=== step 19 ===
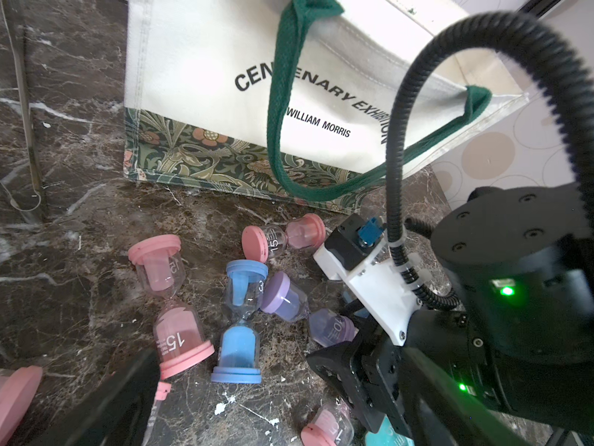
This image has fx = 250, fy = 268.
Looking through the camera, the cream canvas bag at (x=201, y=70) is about 7.0in away.
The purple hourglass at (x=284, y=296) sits 10.1in from the camera.
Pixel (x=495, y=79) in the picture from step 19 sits 10.7in from the camera.
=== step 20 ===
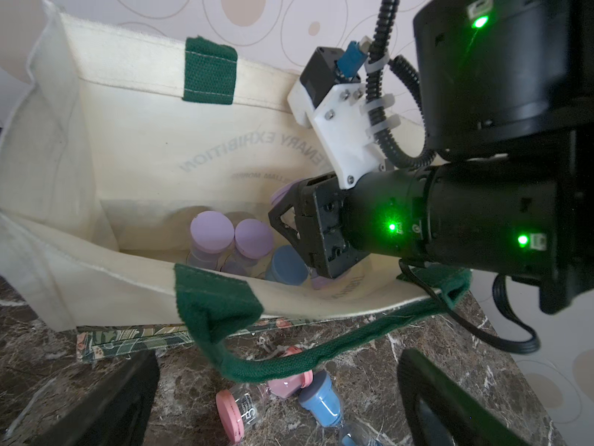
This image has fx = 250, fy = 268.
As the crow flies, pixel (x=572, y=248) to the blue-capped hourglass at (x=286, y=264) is 7.8in.
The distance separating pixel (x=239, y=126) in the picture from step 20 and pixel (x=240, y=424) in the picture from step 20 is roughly 9.9in.
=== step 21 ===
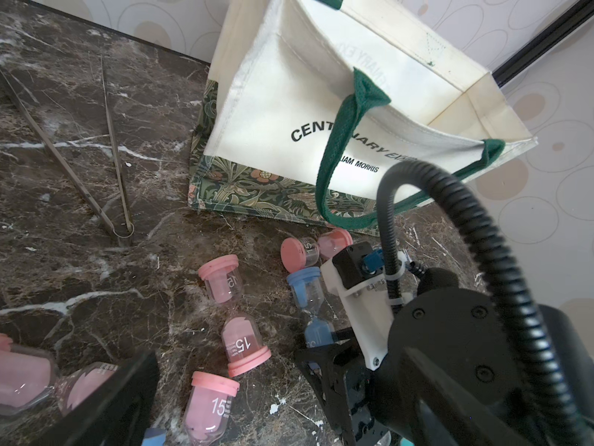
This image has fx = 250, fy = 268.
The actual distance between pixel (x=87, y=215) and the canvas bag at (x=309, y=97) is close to 9.5in.
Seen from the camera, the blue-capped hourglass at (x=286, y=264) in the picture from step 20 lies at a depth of 10.4in.
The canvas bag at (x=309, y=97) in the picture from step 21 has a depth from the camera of 8.4in.
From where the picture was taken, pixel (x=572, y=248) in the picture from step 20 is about 4.2in away.
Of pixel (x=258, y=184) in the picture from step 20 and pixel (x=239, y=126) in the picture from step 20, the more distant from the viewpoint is pixel (x=258, y=184) in the picture from step 20.
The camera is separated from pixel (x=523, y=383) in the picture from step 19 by 5.6in.
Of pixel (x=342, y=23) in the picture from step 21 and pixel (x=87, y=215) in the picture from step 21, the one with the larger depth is pixel (x=342, y=23) in the picture from step 21.
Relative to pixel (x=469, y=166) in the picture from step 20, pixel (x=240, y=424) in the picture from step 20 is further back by 3.7in.
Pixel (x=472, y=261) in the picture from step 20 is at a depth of 5.1in.
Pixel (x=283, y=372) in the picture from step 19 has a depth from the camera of 10.3in.
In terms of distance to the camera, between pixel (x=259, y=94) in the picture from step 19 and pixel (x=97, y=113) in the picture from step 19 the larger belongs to pixel (x=97, y=113) in the picture from step 19.
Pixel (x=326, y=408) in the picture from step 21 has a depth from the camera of 9.0in.
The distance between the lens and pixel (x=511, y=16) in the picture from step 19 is 3.2in.
